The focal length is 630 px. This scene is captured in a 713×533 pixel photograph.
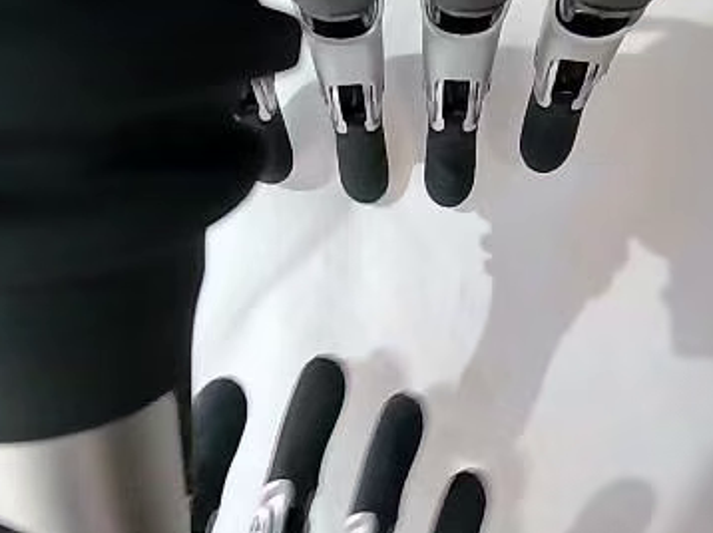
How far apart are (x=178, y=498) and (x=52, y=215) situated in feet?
0.145

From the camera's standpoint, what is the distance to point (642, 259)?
0.796 feet

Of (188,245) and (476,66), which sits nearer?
(188,245)

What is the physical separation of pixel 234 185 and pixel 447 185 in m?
0.159

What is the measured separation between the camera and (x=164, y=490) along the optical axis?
2.97 inches

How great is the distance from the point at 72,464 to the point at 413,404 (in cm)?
11.8

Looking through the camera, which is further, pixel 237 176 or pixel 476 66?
pixel 476 66

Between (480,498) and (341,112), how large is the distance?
0.118 metres

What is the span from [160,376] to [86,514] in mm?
18

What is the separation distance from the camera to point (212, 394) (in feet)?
0.486

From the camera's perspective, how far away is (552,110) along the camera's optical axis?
17.0cm

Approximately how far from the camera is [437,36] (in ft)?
0.517

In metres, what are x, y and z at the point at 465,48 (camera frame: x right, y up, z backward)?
(0.026, 0.052, -0.159)

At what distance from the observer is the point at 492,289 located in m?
0.250

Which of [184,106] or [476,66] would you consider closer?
[184,106]

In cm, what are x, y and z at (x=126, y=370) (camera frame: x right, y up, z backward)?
(-2.4, -1.1, -6.6)

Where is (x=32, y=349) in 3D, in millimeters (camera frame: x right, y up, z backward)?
(-31, -8, -60)

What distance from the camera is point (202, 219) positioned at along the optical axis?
0.212ft

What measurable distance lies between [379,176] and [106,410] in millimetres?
181

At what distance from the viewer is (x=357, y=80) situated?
0.178 metres

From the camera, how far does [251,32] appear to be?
2.58 inches
